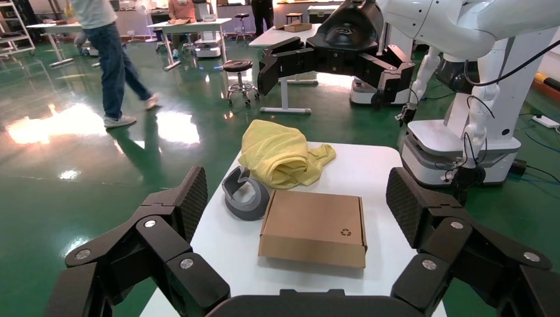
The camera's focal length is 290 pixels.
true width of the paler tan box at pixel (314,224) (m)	0.232
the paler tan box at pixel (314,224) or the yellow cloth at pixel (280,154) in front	paler tan box
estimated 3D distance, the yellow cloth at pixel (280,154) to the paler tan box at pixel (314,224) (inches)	12.6
